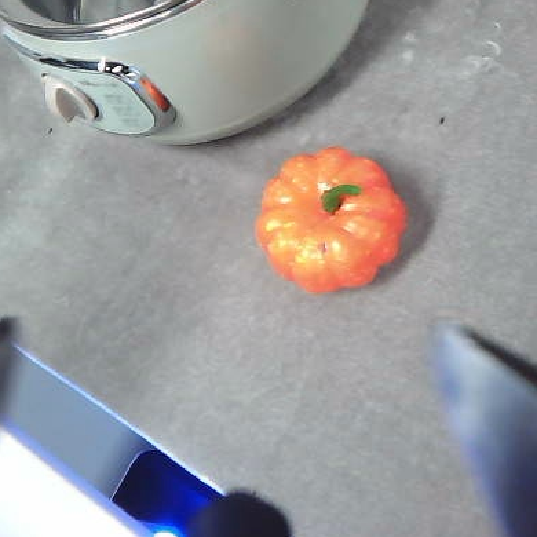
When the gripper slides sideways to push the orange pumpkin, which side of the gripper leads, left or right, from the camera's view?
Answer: right
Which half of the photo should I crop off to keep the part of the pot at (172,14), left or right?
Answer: right
